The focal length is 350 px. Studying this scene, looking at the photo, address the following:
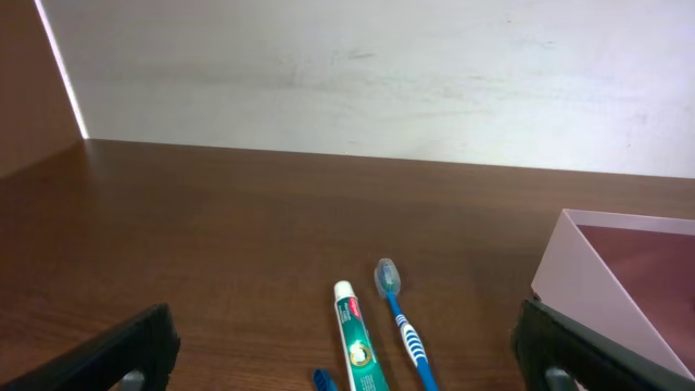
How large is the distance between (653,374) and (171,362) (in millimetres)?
105

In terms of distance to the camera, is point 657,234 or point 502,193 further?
point 502,193

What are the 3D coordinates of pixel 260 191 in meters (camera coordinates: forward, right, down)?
(0.505, -0.126, -0.007)

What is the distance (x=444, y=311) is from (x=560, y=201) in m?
0.308

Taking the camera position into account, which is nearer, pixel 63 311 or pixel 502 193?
pixel 63 311

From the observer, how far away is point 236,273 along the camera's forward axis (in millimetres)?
358

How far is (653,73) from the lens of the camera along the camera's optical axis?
52.0cm

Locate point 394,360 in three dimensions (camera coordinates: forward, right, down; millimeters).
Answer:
(277, 37, 129)

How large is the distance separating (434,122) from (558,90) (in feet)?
0.634

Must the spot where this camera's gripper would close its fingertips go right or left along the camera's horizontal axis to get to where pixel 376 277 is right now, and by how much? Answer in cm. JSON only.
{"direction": "right", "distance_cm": 2.8}

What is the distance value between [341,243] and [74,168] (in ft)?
1.508

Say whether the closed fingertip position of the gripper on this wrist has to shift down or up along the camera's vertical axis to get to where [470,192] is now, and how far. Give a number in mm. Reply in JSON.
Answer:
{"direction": "up", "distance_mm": 39}

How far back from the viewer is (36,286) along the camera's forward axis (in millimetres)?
332

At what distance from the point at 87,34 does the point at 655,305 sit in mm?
845

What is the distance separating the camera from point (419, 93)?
0.569 m

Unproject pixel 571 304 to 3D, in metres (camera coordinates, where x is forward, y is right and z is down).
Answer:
(0.276, 0.176, 0.085)

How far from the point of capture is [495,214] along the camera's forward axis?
0.473 m

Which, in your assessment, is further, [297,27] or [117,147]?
[117,147]

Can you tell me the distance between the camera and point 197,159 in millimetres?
595

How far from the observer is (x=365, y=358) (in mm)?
255

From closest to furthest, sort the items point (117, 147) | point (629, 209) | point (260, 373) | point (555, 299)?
1. point (260, 373)
2. point (555, 299)
3. point (629, 209)
4. point (117, 147)

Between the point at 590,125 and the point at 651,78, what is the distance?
0.098 m

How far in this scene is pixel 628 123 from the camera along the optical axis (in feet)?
1.837

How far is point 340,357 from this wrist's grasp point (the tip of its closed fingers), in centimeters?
20.4

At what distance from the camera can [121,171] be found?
0.549 meters

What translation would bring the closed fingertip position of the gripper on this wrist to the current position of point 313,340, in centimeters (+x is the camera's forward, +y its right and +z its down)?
(19.5, -2.8, 8.5)

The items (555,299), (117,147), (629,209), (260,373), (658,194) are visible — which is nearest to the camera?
(260,373)
